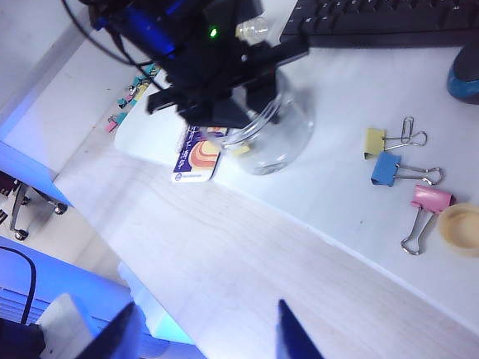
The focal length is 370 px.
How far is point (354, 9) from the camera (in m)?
0.397
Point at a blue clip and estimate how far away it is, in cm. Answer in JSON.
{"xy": [388, 162], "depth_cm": 29.9}
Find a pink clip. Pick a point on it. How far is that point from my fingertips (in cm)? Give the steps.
Where the fingertips would meet: pixel (210, 305), depth ≈ 9.6 cm
Pink clip: pixel (429, 198), depth ≈ 26.5 cm
Ahead = object depth − fingertip depth = 26.5 − 9.6 = 16.9 cm
Right of the fingertips ≈ 13.8 cm
Down from the fingertips ≈ -1.0 cm
Distance = √(ahead² + right² + down²) = √(16.9² + 13.8² + (-1.0)²) = 21.8 cm
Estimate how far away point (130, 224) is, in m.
0.582
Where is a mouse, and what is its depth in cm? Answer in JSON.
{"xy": [476, 74], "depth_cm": 26.8}
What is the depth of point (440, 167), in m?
0.281
